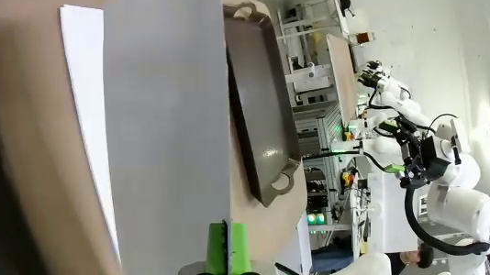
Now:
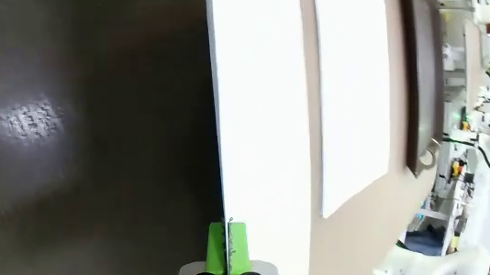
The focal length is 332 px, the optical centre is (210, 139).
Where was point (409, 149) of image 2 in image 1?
[250, 181]
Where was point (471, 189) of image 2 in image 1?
[366, 194]
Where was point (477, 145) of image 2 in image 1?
[362, 151]
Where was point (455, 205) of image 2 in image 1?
[354, 213]
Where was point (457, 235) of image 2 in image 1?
[365, 240]
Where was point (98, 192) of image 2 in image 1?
out of view
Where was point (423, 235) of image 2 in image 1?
[330, 249]
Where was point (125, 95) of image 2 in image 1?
out of view
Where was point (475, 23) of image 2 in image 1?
[344, 36]
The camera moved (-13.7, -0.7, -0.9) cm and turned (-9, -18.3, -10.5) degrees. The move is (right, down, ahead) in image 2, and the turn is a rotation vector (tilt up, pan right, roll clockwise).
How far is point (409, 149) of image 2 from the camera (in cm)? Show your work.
In image 1: (250, 181)
Lens distortion: too large to triangulate
Depth by eye ≈ 58.6 cm
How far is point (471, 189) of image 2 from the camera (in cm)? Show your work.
In image 1: (366, 194)
Lens distortion: too large to triangulate
Depth by eye ≈ 205.5 cm
